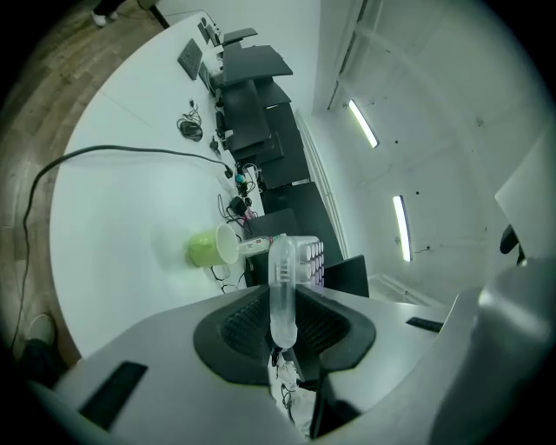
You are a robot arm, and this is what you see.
In camera coordinates, the bottle located at (253, 247) has a depth of 0.44m.
Depth-wise, of the spot at pixel (323, 102) and the spot at pixel (261, 294), the nearer is the spot at pixel (261, 294).
The depth of the spot at pixel (394, 214) is 2.41m.
In camera coordinates, the spot at pixel (371, 260) has a depth of 2.95m.
